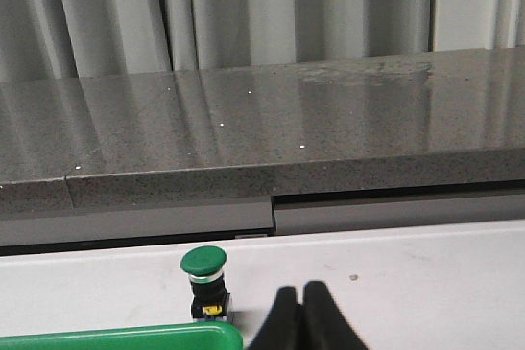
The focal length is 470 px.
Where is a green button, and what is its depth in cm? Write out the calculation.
Pixel: (202, 261)
Opposite edges: (180, 263), (226, 258)
Apparent size = √((226 − 180)² + (263 − 258)²) = 46 px
Real size ≈ 3.8 cm
Depth = focal length × real size ÷ apparent size = 470 × 3.8 ÷ 46 = 38.8 cm
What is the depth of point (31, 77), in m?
1.137
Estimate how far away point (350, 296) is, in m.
0.464
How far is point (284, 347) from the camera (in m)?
0.083
